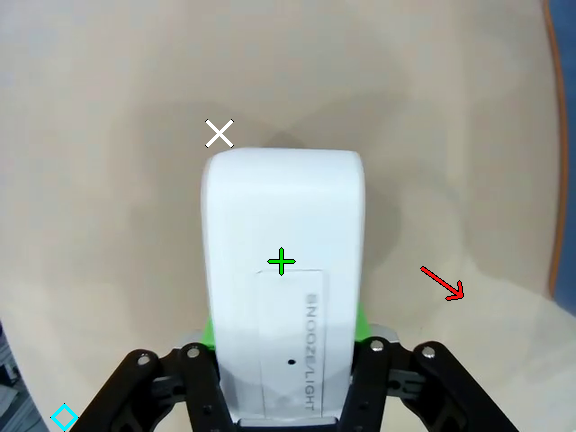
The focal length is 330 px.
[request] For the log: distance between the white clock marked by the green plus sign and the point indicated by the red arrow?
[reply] 6.1 inches
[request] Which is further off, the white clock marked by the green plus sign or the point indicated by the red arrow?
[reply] the point indicated by the red arrow
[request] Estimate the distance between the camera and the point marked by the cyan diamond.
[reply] 7.5 inches
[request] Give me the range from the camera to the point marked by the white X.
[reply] 6.3 inches
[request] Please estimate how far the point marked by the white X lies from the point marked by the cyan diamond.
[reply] 10.3 inches
